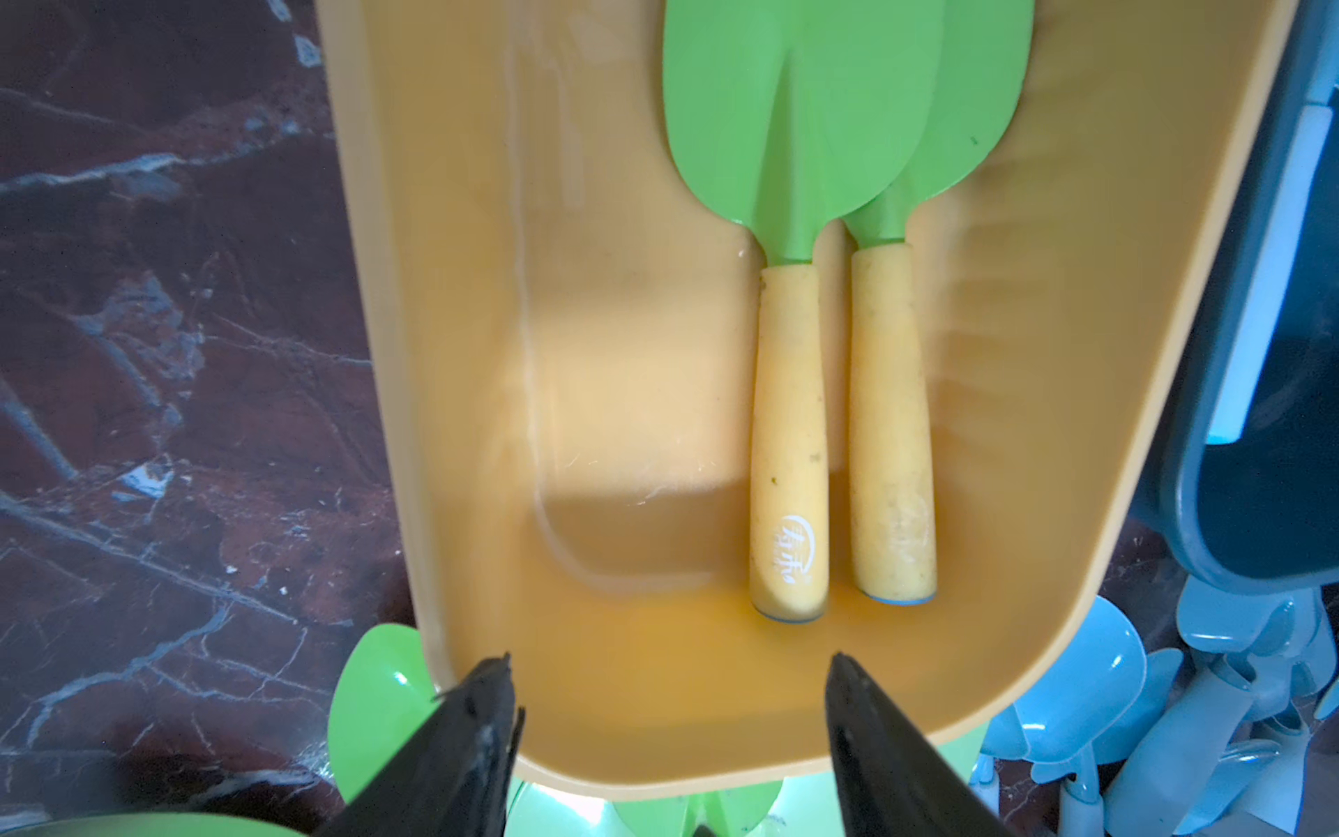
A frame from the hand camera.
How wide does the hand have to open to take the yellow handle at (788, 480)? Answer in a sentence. It measures about 2.1 centimetres.
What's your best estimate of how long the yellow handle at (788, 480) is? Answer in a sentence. I'd put the yellow handle at (788, 480) at 9.9 centimetres.
